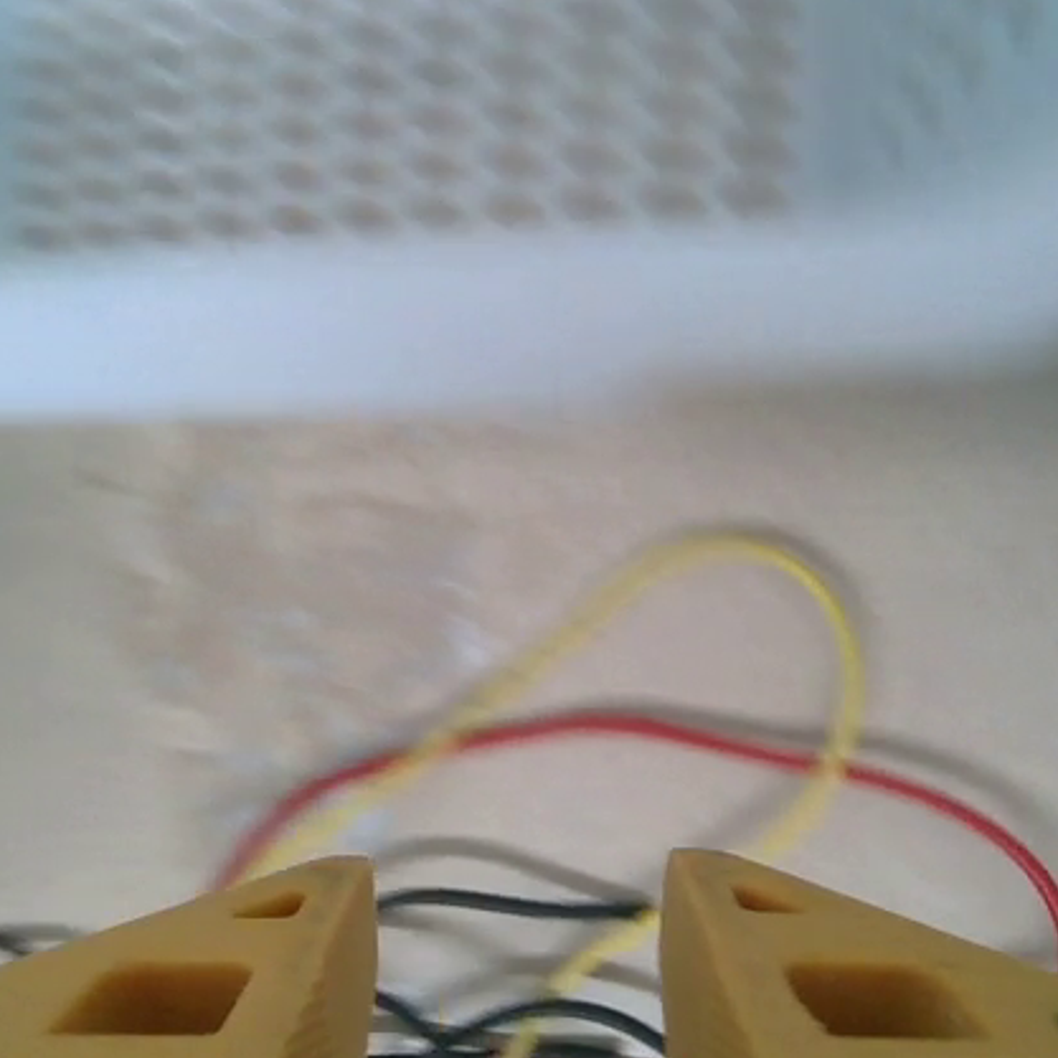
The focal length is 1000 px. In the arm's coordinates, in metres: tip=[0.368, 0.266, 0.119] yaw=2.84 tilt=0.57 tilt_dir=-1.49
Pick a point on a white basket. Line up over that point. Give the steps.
White basket: pixel (26, 176)
Going straight down, the gripper lands at: (652, 742)
Offset right in the image ≈ -0.135 m
Offset up in the image ≈ 0.122 m
Image right, in the arm's axes = (cos(yaw), sin(yaw)) = (cos(2.84), sin(2.84)) = (-0.955, 0.297)
Image up, in the arm's axes = (-sin(yaw), cos(yaw)) = (-0.297, -0.955)
Move = offset right · image right + offset up · image up = -0.135 · (-0.955, 0.297) + 0.122 · (-0.297, -0.955) = (0.093, -0.157) m
Target = tip + move = (0.368, 0.266) + (0.093, -0.157) = (0.461, 0.109) m
Length of the move = √(0.093² + (-0.157)²) = 0.182 m
Lined up to begin with (within 0.02 m)? 0.182 ≥ 0.02, so no
